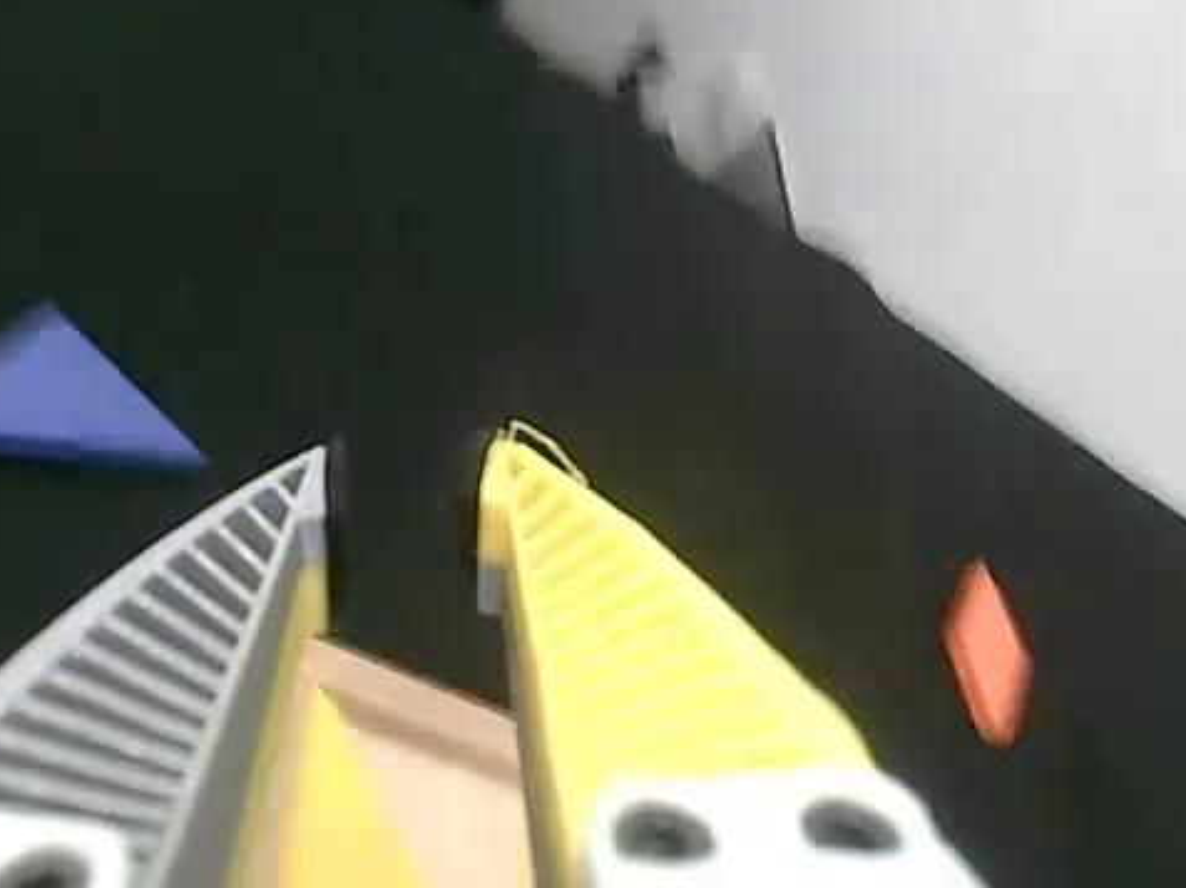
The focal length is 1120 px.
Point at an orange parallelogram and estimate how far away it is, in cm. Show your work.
Pixel: (983, 647)
Edge pixels: (960, 573), (1015, 739)
Apparent size = √((1015 - 960)² + (739 - 573)²) = 175 px
Real size ≈ 6.2 cm
Distance from the camera = focal length × real size / apparent size = 1120 × 6.2 / 175 = 39.7 cm
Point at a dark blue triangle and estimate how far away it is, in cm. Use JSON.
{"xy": [50, 401], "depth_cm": 25.8}
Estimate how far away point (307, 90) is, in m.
0.394
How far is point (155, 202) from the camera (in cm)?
32.2
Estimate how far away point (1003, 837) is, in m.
0.357
